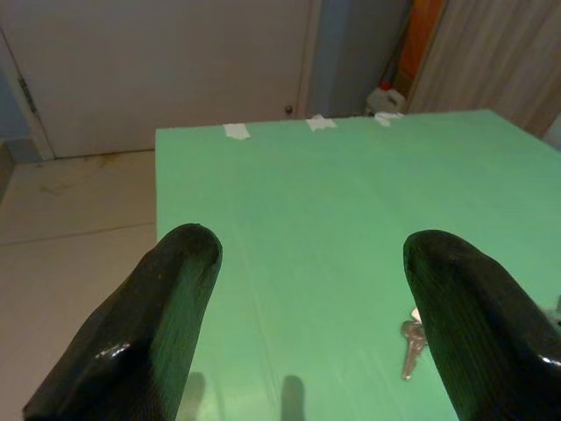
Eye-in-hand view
- Does the surface at (452, 266) appear deeper in the image than the surface at (278, 158)? Reply YES or NO.
= NO.
- Does the surface at (308, 340) appear deeper in the image than the surface at (393, 227)? Reply YES or NO.
= NO.
- Does the surface at (172, 253) appear deeper in the image than the surface at (53, 60)? Reply YES or NO.
= NO.
- distance the surface at (172, 253) and the surface at (278, 158)
In mm, please. A rough figure will do. Just the number.
= 399
